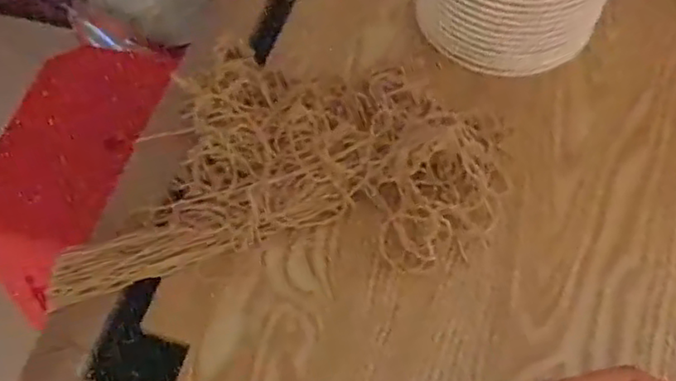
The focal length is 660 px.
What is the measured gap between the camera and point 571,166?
0.531 meters

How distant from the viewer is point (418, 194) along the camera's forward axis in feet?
1.632

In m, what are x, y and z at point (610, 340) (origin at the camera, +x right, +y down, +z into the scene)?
(0.188, 0.103, 0.454)

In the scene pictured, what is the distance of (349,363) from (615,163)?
0.884 ft

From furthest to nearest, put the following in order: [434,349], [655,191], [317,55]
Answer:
[317,55], [655,191], [434,349]

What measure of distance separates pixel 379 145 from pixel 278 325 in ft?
0.507

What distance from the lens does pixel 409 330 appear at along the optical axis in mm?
463

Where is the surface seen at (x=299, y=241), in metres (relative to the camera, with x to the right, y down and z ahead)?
(-0.029, 0.038, 0.494)

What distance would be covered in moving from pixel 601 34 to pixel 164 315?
0.440 metres

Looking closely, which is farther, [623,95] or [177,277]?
[623,95]

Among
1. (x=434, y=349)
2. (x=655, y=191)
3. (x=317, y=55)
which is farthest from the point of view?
(x=317, y=55)

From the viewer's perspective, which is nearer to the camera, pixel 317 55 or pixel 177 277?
pixel 177 277

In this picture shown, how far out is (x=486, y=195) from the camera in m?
0.505

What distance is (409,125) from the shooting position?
0.514 meters

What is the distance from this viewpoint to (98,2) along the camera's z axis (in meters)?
0.948

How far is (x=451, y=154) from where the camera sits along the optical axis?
0.506 meters

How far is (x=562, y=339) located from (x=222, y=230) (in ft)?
0.837

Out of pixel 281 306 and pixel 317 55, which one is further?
pixel 317 55

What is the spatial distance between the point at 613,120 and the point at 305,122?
0.849ft

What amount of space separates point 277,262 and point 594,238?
0.240 m

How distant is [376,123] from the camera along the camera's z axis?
1.684ft

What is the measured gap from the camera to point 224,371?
45.1 centimetres

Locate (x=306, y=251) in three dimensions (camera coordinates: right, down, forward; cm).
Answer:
(-2.4, 4.5, 49.1)
